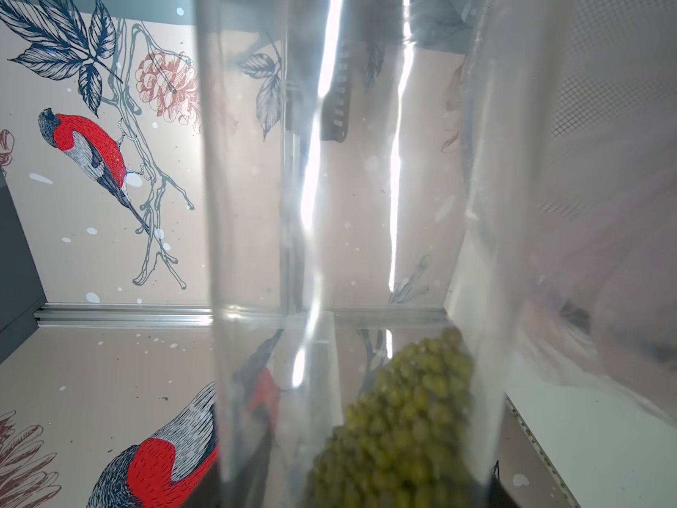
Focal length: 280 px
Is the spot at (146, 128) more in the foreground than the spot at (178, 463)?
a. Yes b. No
b

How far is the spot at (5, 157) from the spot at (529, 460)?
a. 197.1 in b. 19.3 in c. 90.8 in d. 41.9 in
d

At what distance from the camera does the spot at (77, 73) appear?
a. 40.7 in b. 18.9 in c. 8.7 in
b

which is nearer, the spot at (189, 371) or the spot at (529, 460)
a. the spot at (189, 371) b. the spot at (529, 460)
b

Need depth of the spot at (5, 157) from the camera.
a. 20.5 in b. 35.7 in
a

